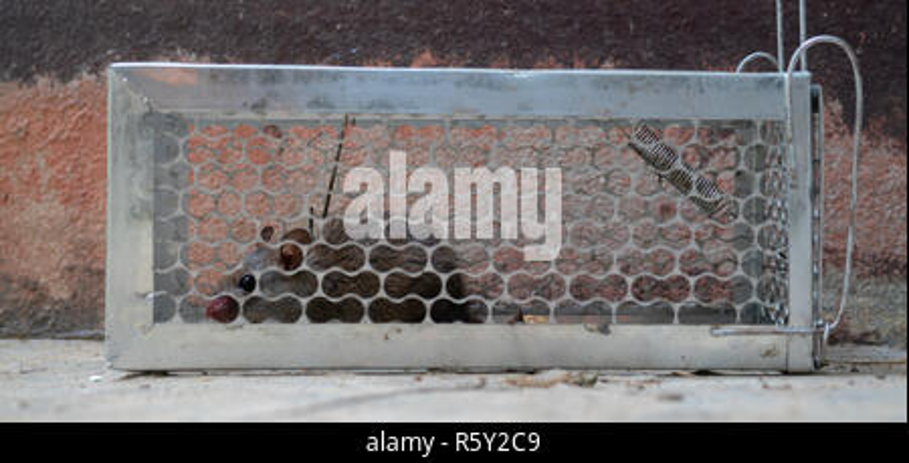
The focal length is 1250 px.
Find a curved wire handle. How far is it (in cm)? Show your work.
Pixel: (855, 152)
Edge pixels: (823, 35), (827, 338)
Size in the image = sqrt((827 - 823)^2 + (338 - 35)^2) = 303 px
Real size: about 11.0 cm
Distance = focal length * real size / size in the image = 1250 * 11.0 / 303 = 45.4 cm
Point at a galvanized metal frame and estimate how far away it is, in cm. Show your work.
Pixel: (439, 100)
Edge pixels: (112, 209), (809, 221)
Size in the image = sqrt((809 - 112)^2 + (221 - 209)^2) = 697 px
Real size: about 25.5 cm
Distance = focal length * real size / size in the image = 1250 * 25.5 / 697 = 45.7 cm
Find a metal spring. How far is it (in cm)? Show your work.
Pixel: (679, 172)
Edge pixels: (633, 132), (732, 217)
Size in the image = sqrt((732 - 633)^2 + (217 - 132)^2) = 130 px
Real size: about 5.0 cm
Distance = focal length * real size / size in the image = 1250 * 5.0 / 130 = 48.1 cm
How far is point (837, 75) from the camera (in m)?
0.634
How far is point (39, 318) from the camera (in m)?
0.642
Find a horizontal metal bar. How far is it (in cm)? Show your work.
Pixel: (451, 94)
Edge pixels: (112, 69), (802, 81)
Size in the image = sqrt((802 - 112)^2 + (81 - 69)^2) = 690 px
Real size: about 25.3 cm
Distance = focal length * real size / size in the image = 1250 * 25.3 / 690 = 45.8 cm
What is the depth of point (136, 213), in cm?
45.6
